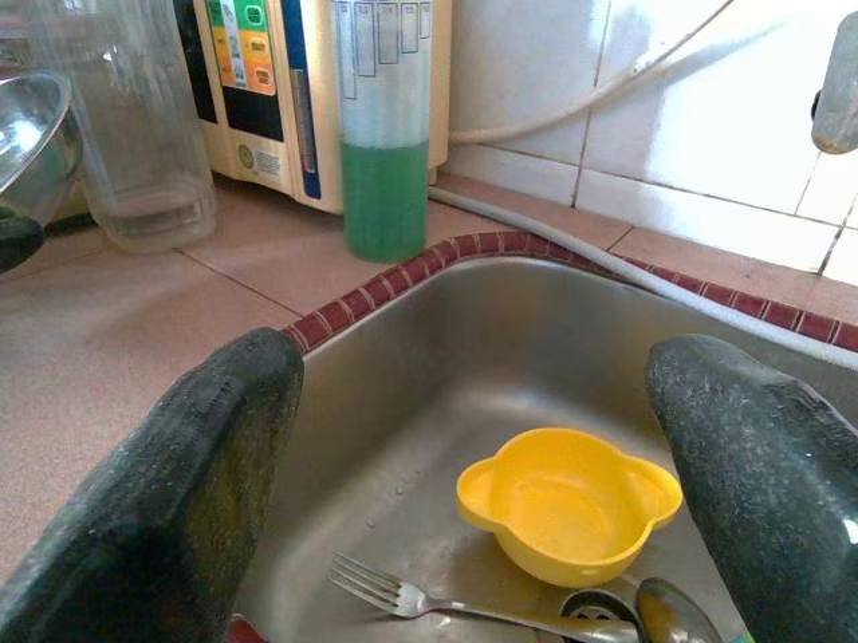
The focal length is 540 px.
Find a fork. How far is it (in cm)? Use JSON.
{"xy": [408, 600], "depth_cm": 33.9}
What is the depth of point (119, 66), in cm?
33.3
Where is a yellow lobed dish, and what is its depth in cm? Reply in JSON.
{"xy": [571, 501], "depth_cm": 37.8}
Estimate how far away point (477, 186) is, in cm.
50.8
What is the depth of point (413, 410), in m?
0.425
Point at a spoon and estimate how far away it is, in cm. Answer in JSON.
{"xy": [664, 616], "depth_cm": 32.7}
